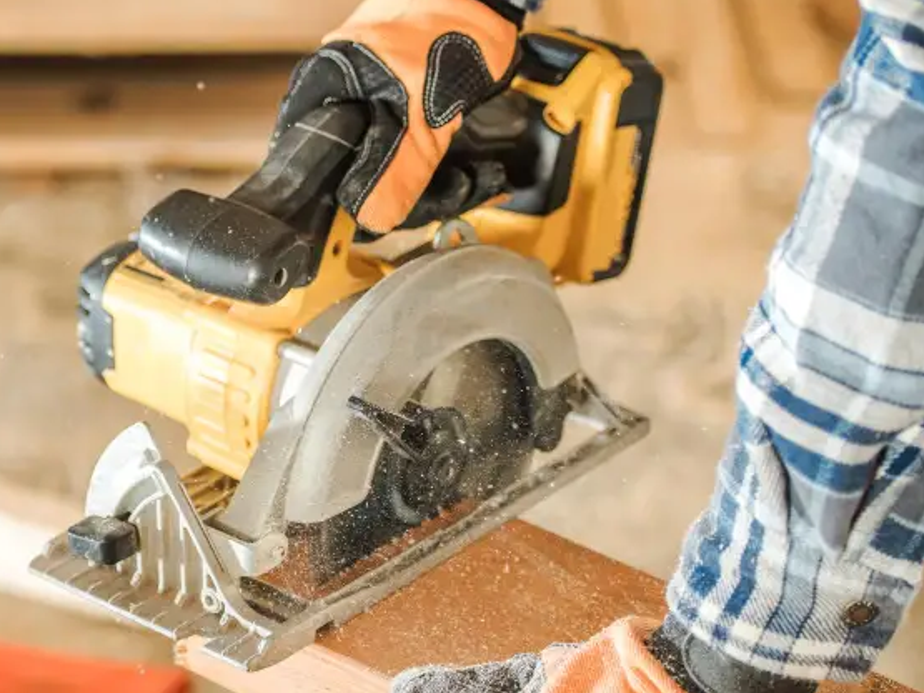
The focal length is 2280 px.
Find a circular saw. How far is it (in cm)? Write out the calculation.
Position in the image: (355, 360)
Edge pixels: (90, 600), (660, 80)
Apparent size = sqrt((660 - 90)^2 + (600 - 80)^2) = 772 px
Actual size: about 35.9 cm
Depth = focal length * actual size / apparent size = 2280 * 35.9 / 772 = 106.0 cm
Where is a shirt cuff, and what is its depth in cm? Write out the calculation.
Position in the image: (783, 600)
Edge pixels: (680, 567), (889, 637)
Apparent size = sqrt((889 - 680)^2 + (637 - 567)^2) = 220 px
Actual size: about 8.4 cm
Depth = focal length * actual size / apparent size = 2280 * 8.4 / 220 = 87.1 cm
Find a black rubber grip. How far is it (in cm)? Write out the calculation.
Position in the image: (260, 215)
Edge pixels: (177, 279), (368, 124)
Apparent size = sqrt((368 - 177)^2 + (279 - 124)^2) = 246 px
Actual size: about 10.7 cm
Depth = focal length * actual size / apparent size = 2280 * 10.7 / 246 = 99.2 cm
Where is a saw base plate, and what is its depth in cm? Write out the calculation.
Position in the image: (290, 587)
Edge pixels: (35, 572), (645, 432)
Apparent size = sqrt((645 - 35)^2 + (572 - 432)^2) = 626 px
Actual size: about 28.6 cm
Depth = focal length * actual size / apparent size = 2280 * 28.6 / 626 = 104.2 cm
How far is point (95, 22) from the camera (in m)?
1.844
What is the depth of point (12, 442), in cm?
159.4
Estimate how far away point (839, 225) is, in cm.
80.5
